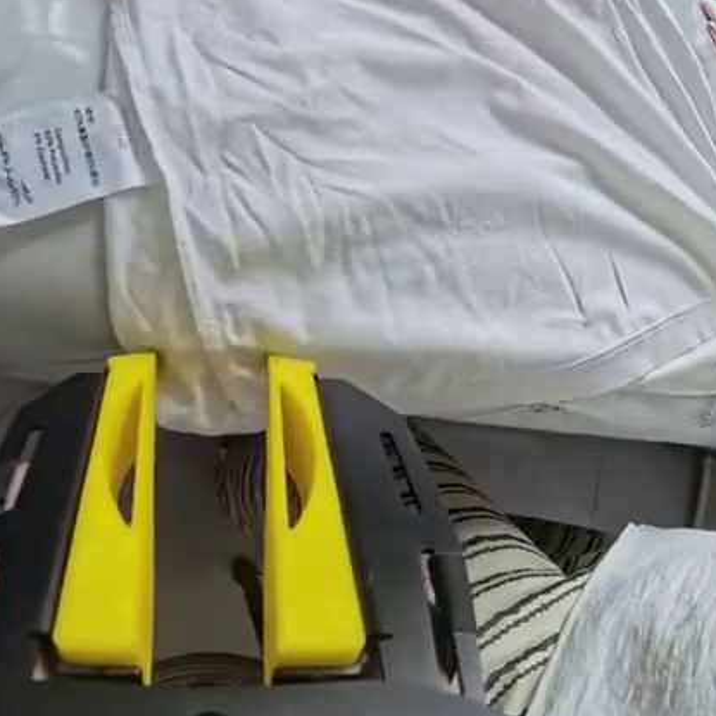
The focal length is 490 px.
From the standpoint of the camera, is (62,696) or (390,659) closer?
(62,696)

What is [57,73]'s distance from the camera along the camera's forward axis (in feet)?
0.42

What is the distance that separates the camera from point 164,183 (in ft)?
0.45

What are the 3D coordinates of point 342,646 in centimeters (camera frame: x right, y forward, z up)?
(0.0, 6.3, -4.1)

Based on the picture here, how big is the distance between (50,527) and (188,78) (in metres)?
0.15

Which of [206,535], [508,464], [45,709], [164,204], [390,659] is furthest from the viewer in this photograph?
[508,464]

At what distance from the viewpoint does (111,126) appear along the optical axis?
0.14 metres

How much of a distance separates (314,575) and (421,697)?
2.6 cm

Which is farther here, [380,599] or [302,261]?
[302,261]

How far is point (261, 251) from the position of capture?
14.8 cm

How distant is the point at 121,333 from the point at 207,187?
0.178ft

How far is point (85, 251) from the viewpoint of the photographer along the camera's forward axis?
13.3 cm

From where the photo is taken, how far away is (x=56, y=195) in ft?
0.41

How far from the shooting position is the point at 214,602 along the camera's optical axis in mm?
797

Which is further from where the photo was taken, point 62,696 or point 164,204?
point 164,204

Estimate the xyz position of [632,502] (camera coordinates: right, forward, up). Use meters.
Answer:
(0.786, 1.255, -0.386)

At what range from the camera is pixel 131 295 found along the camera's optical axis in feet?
0.45

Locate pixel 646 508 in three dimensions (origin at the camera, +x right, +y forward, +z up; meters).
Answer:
(0.854, 1.281, -0.413)

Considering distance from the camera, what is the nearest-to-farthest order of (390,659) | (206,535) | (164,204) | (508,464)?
1. (390,659)
2. (164,204)
3. (206,535)
4. (508,464)

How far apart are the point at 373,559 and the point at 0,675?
0.06m

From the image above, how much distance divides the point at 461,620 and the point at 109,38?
0.20m

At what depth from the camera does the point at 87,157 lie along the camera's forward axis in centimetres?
13.1

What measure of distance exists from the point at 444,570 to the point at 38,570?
2.60 inches
